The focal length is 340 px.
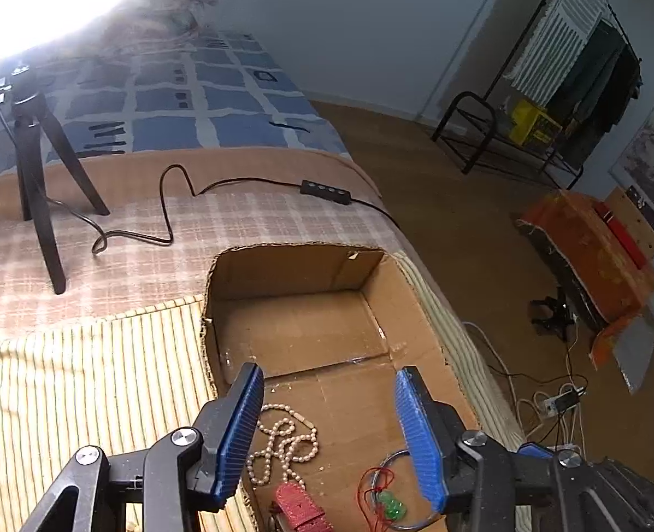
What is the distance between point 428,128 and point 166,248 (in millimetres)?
1990

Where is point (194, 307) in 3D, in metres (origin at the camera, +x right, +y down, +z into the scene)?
(-0.118, 0.035, 0.281)

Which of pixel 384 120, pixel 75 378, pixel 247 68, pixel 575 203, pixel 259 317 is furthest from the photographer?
pixel 384 120

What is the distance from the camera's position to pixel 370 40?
56.22 inches

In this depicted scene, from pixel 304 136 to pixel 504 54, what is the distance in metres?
1.937

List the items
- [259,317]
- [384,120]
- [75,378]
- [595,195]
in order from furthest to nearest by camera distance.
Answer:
[595,195] > [384,120] > [259,317] > [75,378]

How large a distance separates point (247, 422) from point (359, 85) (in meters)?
1.873

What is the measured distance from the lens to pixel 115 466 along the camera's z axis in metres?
0.060

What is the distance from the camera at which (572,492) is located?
47mm

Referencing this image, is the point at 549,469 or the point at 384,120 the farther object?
the point at 384,120

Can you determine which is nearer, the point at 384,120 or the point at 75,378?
the point at 75,378

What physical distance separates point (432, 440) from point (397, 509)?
0.647 feet

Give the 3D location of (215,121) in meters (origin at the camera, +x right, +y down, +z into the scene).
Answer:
(-0.197, -0.259, 0.539)

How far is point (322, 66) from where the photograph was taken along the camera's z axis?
148.1 centimetres

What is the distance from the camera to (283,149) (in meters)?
0.508

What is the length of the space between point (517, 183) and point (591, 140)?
71.6cm

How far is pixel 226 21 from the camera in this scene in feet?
3.668

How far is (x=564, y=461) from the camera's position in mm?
57

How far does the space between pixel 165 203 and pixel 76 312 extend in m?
0.165

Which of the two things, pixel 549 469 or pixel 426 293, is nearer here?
pixel 549 469

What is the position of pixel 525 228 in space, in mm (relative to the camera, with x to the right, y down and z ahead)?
(953, -192, 1419)

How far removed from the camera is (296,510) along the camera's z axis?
151 millimetres

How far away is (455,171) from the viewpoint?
1.601 m
